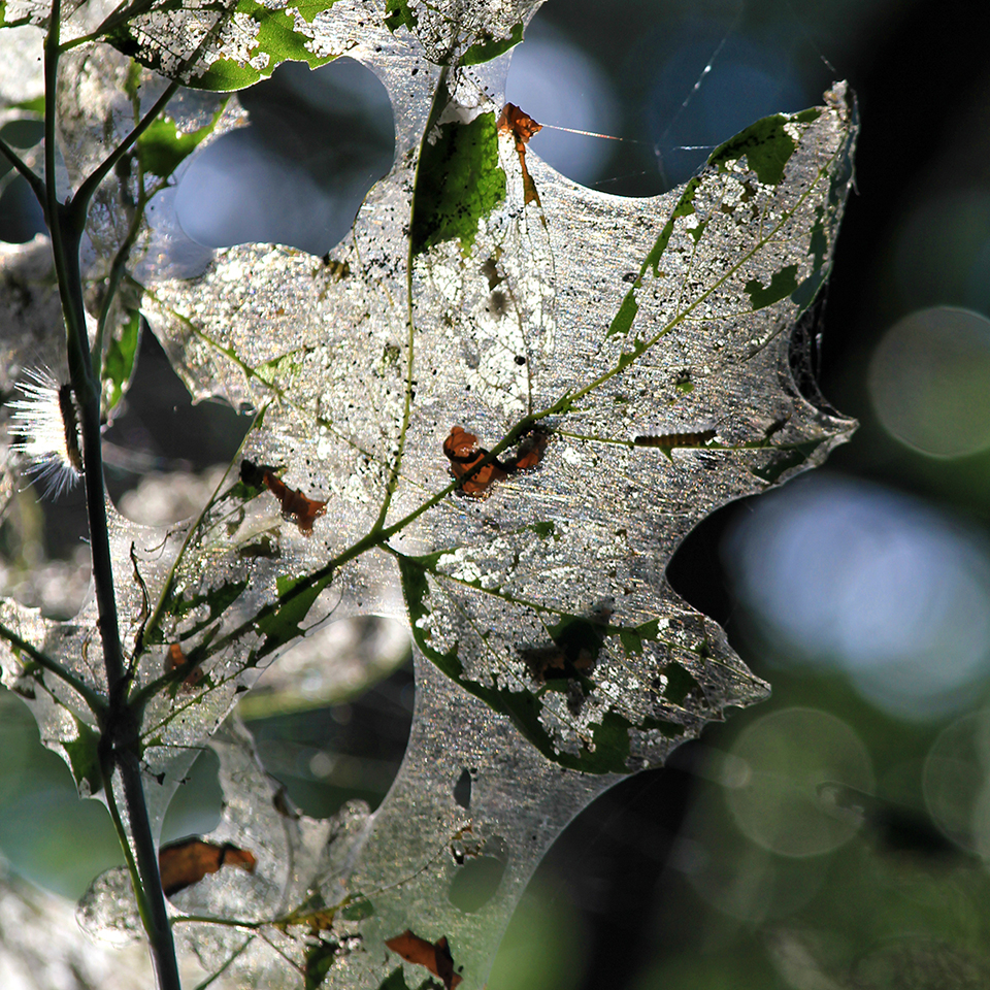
The camera depth at the leaf stem at <116, 157> is 206 mm.
In this image, the depth of the caterpillar at <47, 431> is roughly 228 mm.
The Euclidean distance from point <467, 387> to the leaf stem at <116, 157> measures 92 mm.
Measured from the camera, the brown dried leaf fragment at <491, 470> is 216 mm away.
The distance separating the caterpillar at <47, 431> and the brown dried leaf fragment at <491, 470> is roughly 109 mm.
In camera coordinates, point <451, 275> has a depth of 212 mm.
